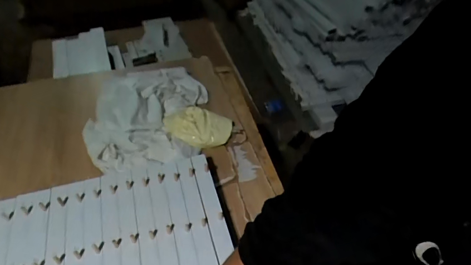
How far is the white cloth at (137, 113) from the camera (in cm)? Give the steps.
Opposite edges: (97, 100), (208, 100)
Physical size ≈ 23.7 cm
Apparent size = 208 - 97 = 111 px
Focal length ≈ 330 px
Distance from the camera = focal length · physical size / apparent size = 330 · 23.7 / 111 = 70.5 cm
